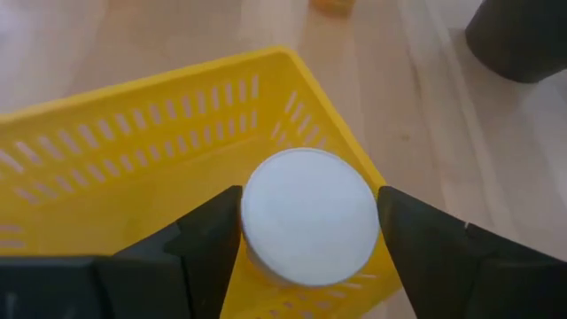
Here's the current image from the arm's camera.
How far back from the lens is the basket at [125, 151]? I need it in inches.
5.3 in
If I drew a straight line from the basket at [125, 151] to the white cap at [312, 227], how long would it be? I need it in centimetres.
9.8 cm
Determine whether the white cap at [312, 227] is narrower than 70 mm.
yes
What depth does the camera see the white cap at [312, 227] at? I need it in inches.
3.5 in
